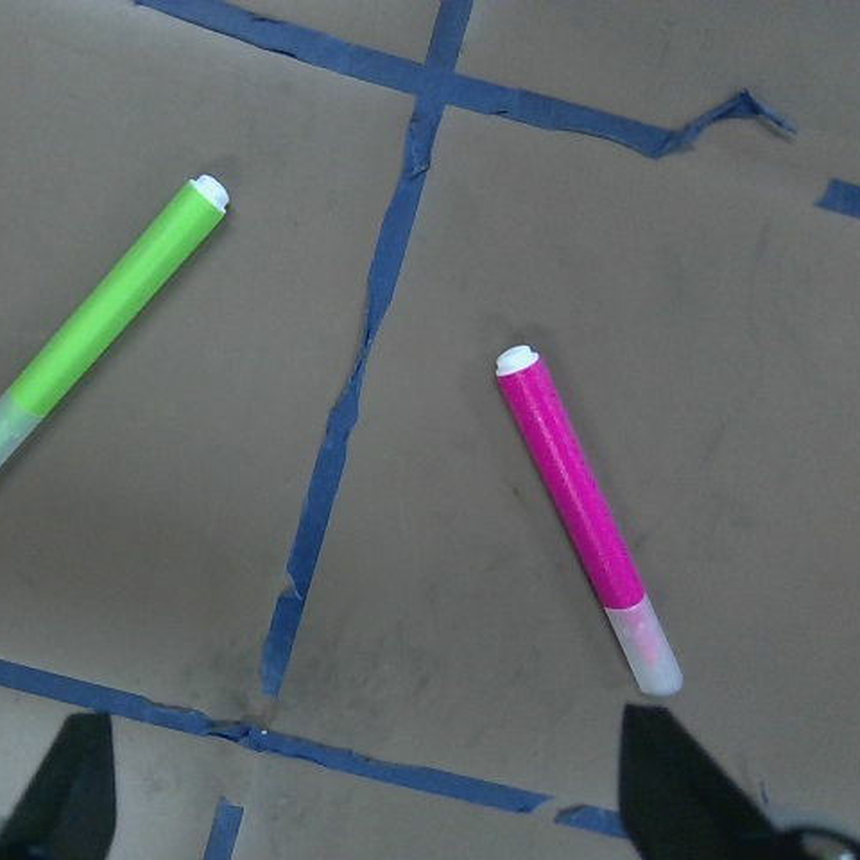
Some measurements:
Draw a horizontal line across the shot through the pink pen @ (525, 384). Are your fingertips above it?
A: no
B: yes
A

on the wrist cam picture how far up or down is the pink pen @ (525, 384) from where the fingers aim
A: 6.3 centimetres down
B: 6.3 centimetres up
B

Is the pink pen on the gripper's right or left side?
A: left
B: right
B

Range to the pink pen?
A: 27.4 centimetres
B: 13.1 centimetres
A

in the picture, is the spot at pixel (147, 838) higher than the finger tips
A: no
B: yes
A

